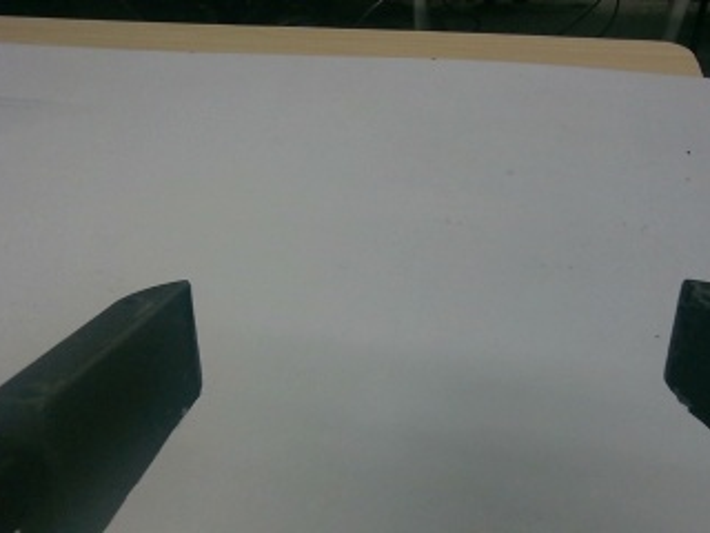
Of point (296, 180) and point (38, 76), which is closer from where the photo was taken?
point (296, 180)

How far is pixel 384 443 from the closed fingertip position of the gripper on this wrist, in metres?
0.09

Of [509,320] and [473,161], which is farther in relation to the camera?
[473,161]

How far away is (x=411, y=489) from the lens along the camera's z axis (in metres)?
0.16

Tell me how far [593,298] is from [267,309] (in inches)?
5.70

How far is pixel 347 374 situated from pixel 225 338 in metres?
0.06

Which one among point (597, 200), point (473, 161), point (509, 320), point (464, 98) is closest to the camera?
point (509, 320)

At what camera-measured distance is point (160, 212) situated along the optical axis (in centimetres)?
27.4

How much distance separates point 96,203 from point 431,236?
0.636ft

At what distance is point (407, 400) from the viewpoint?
7.28 inches

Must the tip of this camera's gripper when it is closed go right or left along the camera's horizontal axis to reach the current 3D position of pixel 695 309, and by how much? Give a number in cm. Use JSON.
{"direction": "right", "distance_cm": 4.1}

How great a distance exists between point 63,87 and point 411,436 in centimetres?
38.3

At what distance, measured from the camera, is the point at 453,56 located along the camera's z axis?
394 millimetres

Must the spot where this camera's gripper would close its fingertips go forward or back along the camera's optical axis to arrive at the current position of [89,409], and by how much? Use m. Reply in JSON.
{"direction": "back", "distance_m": 0.047}

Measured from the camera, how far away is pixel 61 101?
37.4 centimetres

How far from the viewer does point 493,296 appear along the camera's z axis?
0.21 metres

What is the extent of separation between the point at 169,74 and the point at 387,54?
0.17m

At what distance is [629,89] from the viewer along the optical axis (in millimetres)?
301

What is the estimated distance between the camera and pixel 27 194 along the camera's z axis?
0.30 meters

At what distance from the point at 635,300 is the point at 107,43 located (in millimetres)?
515

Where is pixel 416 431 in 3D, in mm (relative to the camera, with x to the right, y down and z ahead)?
(23, 61, 177)

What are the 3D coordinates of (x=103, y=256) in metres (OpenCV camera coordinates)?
(-0.129, -0.005, 0.257)

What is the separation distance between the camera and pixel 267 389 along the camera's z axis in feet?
0.64

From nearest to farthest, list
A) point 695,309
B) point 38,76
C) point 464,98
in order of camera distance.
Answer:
point 695,309 → point 464,98 → point 38,76

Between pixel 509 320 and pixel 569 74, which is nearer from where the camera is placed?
pixel 509 320

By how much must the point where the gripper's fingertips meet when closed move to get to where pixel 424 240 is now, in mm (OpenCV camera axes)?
(19, -19, 126)

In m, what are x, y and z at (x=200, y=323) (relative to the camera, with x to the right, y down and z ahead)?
(-0.068, 0.025, 0.220)
